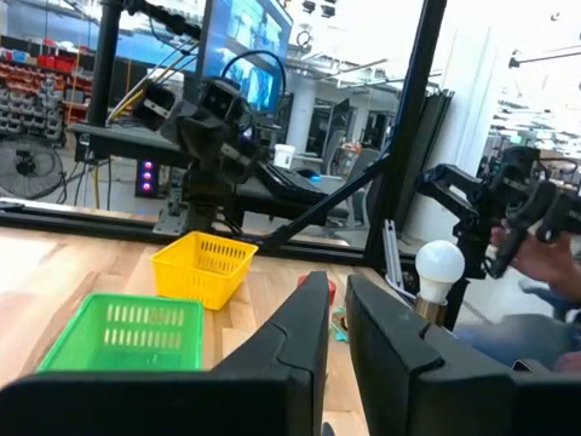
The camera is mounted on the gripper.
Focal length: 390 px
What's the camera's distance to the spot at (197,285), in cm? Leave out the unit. 53.5
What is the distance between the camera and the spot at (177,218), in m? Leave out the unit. 0.793
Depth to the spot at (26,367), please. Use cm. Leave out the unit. 37.8
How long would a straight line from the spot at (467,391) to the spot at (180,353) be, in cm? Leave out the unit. 43.6
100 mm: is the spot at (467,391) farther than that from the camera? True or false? false
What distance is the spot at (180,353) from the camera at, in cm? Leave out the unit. 43.5
